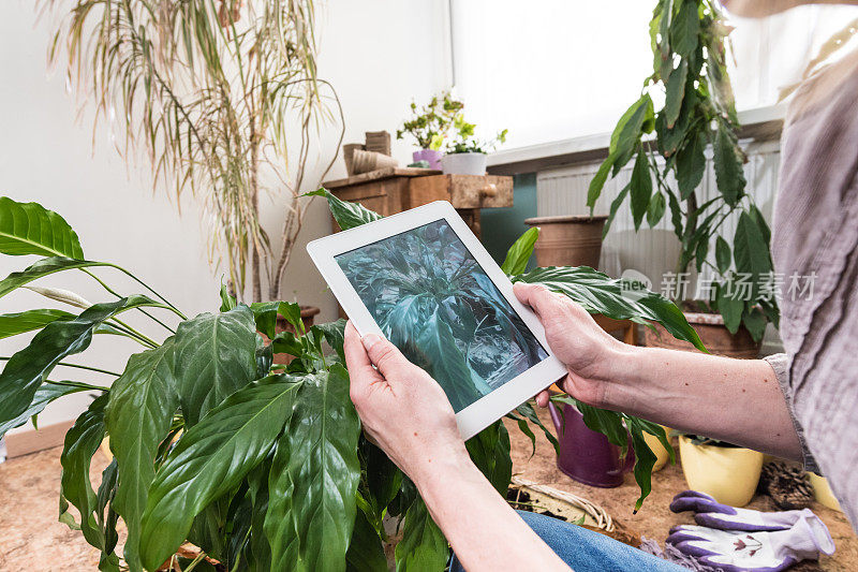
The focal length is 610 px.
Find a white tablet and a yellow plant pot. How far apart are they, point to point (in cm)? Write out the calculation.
White tablet: pixel (442, 308), depth ≈ 54.8 cm
Yellow plant pot: pixel (721, 471), depth ≈ 104.8 cm
Gap in the image plane ≈ 57.1 cm
Depth gap = 104.8 - 54.8 = 50.0 cm
Total distance = sqrt(gap in the image plane^2 + depth gap^2) = sqrt(57.1^2 + 50.0^2) = 75.9 cm
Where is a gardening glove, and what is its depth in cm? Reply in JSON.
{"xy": [734, 514], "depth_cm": 98.0}
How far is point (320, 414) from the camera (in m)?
0.479
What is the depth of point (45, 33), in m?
1.351
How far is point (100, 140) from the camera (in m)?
1.434
